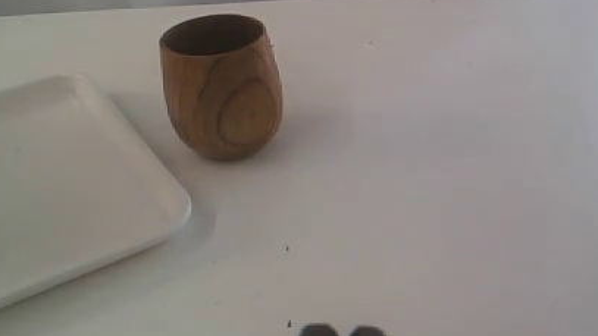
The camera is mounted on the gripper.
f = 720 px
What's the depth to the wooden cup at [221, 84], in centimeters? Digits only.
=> 46.7
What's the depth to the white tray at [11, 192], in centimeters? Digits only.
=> 48.1
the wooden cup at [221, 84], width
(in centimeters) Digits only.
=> 7.8
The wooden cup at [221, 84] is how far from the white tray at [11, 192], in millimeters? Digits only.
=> 157
